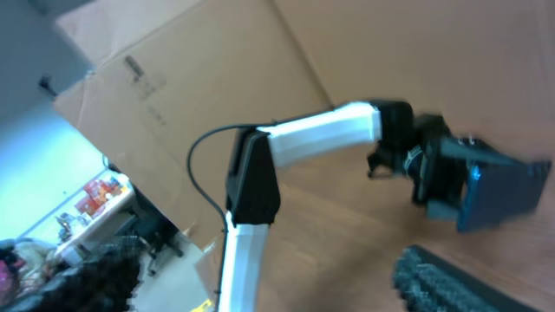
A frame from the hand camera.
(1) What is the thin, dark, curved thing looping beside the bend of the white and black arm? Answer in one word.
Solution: Cable
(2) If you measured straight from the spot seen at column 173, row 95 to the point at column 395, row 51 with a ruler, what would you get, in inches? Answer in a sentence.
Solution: Between the spot seen at column 173, row 95 and the point at column 395, row 51, the distance is 26.7 in.
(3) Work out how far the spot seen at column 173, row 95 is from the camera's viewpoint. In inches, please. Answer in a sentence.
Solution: From the viewpoint of this photo, the spot seen at column 173, row 95 is 35.8 in away.
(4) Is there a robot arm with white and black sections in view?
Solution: Yes, there is.
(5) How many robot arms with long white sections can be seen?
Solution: There is one robot arm with long white sections.
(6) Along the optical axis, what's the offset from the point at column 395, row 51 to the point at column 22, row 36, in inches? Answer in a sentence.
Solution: The difference in camera distance, the point at column 22, row 36 minus the point at column 395, row 51, is 84.5 in.
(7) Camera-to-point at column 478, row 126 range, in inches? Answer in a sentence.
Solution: The estimated depth of the point at column 478, row 126 from the camera is 27.7 in.
